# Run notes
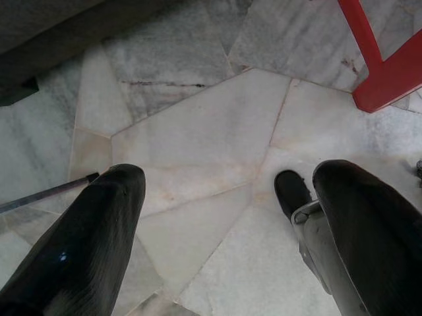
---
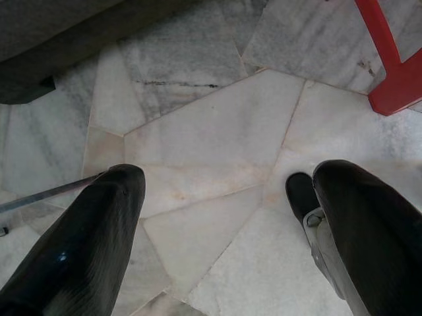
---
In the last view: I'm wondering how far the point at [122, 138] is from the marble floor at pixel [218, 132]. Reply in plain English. Best guess: 0.264 meters.
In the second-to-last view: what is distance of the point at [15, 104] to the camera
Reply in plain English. About 0.775 meters from the camera.
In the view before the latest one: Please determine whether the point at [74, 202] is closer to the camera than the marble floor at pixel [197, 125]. Yep.
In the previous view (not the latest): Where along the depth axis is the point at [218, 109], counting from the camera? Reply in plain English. Close to 0.657 meters.
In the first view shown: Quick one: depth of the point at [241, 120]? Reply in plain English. About 0.648 meters.
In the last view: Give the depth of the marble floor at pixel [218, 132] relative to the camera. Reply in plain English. Its depth is about 0.665 meters.
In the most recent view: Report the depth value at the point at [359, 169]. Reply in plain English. About 0.085 meters.
